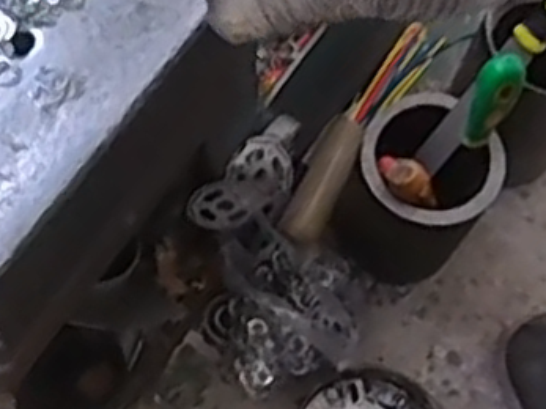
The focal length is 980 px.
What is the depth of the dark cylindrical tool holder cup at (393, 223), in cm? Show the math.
Edge pixels: (455, 98), (337, 248)
Physical size ≈ 15.9 cm
Size in pixels = √((455 − 337)² + (248 − 98)²) = 191 px
Depth = focal length × physical size ÷ size in pixels = 980 × 15.9 ÷ 191 = 81.6 cm
